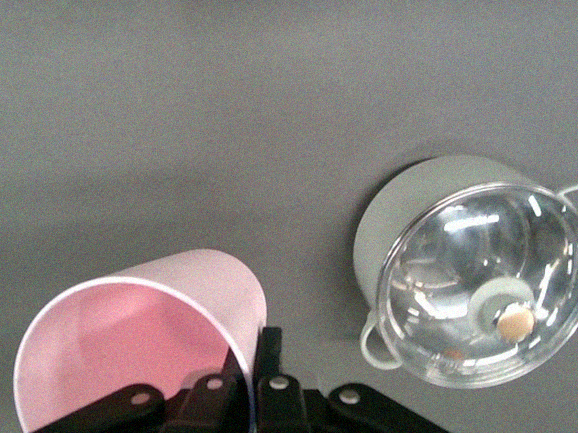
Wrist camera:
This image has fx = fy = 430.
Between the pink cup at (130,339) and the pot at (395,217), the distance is 34.8 centimeters.
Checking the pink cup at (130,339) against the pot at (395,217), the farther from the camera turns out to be the pot.
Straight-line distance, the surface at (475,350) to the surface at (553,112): 31.2 centimeters.
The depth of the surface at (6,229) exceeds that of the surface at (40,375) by 40.8 centimeters.
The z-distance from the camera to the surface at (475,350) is 52.1 centimeters.
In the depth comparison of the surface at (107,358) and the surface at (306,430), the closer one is the surface at (306,430).
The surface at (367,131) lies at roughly 52.7 centimeters from the camera.
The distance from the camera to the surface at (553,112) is 53.5 centimeters.
